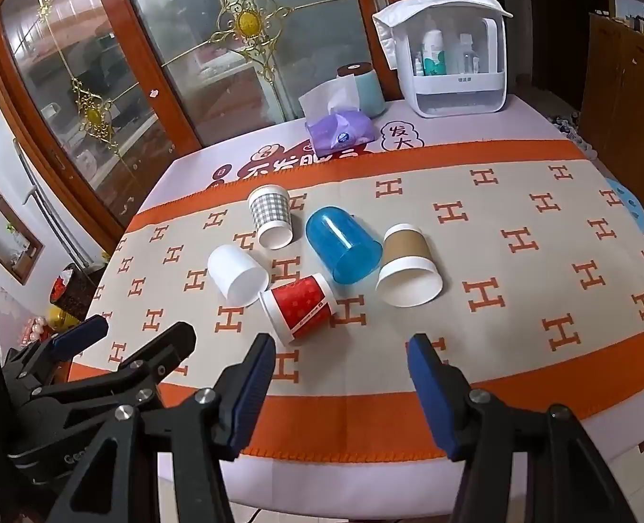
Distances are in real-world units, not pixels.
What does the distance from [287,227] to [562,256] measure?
0.408 meters

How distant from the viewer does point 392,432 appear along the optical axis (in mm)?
254

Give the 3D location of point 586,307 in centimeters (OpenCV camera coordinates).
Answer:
(33.4, 5.9, 25.1)

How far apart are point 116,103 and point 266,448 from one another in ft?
4.076

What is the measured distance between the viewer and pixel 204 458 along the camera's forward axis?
2.21 inches

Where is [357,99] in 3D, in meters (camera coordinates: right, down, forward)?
(0.071, -0.346, 0.550)

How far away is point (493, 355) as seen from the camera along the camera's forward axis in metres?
0.268

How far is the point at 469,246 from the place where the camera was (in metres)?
0.362

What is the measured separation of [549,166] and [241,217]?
2.005 ft

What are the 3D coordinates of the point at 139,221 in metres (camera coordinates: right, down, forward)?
(-0.508, -0.111, 0.687)

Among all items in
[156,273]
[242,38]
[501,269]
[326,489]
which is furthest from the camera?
[242,38]

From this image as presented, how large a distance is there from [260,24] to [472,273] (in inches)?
30.83

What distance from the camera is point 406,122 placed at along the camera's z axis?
611 mm

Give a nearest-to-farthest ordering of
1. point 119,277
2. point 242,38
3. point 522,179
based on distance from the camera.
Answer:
point 522,179
point 119,277
point 242,38

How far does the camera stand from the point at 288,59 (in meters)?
0.670

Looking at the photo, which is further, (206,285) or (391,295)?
(206,285)

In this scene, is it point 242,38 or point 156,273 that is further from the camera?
point 242,38

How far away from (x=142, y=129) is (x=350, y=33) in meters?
1.570

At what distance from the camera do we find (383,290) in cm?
35.8

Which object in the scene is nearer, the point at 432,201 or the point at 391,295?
the point at 391,295

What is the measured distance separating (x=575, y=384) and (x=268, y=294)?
0.374 m

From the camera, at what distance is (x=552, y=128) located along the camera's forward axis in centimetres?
48.0

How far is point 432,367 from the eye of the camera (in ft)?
0.306
